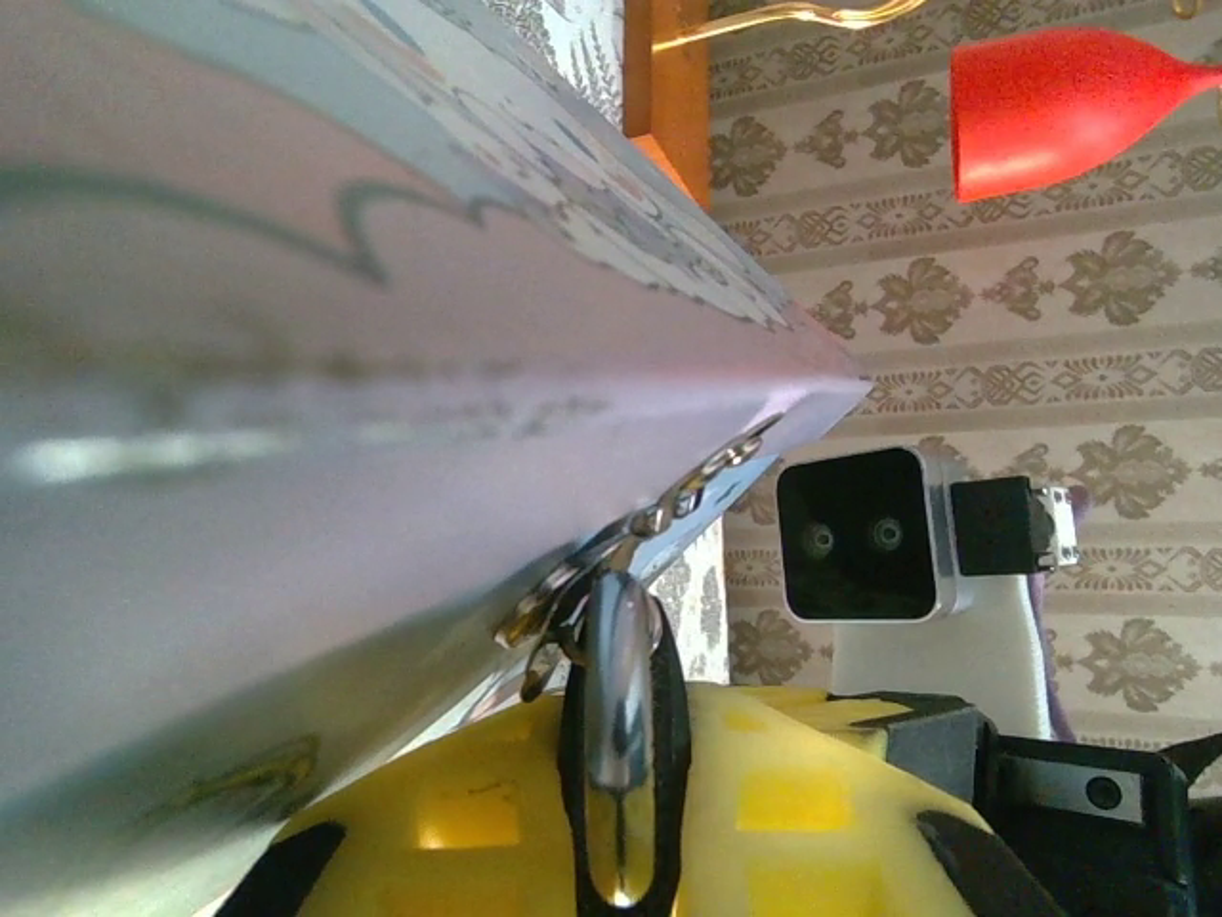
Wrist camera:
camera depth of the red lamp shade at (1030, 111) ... 15.1 inches
